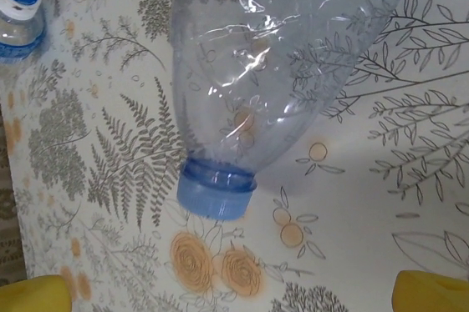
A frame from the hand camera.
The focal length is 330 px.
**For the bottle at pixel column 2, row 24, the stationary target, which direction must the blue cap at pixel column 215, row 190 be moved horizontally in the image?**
left

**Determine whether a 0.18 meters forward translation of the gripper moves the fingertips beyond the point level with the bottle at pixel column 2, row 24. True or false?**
false

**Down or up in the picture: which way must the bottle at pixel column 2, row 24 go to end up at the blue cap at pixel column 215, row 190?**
down

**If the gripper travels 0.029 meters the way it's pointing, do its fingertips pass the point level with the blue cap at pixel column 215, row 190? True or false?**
false

